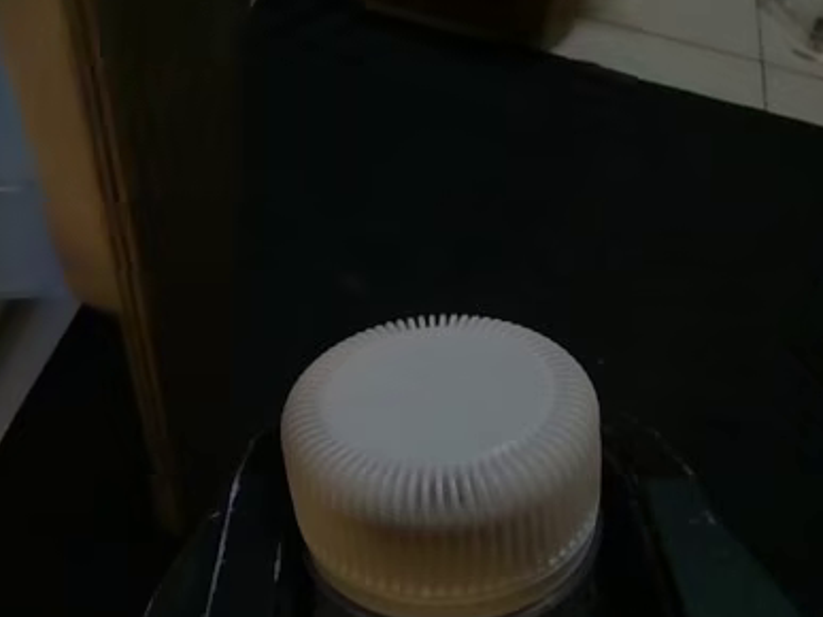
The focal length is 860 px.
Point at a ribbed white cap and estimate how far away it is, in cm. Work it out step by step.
Location: (441, 443)
Endpoints: (288, 473), (600, 473)
Span in pixels = 600 - 288 = 312 px
Real span: about 2.6 cm
Distance from the camera = focal length * real span / span in pixels = 860 * 2.6 / 312 = 7.2 cm
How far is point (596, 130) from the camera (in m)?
0.839
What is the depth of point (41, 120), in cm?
26.4
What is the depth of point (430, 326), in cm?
8.8
